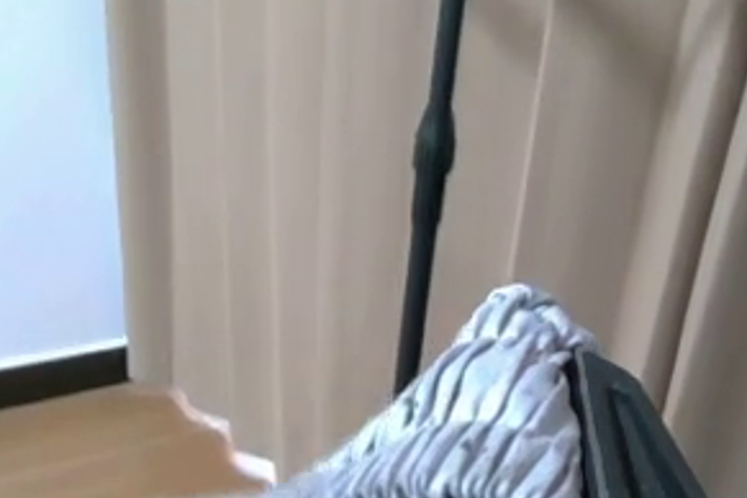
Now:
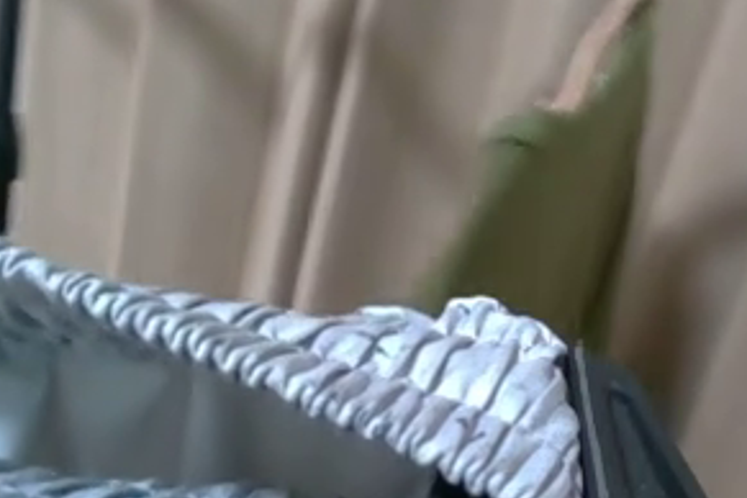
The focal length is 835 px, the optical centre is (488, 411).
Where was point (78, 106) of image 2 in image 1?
[480, 110]
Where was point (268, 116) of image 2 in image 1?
[669, 98]
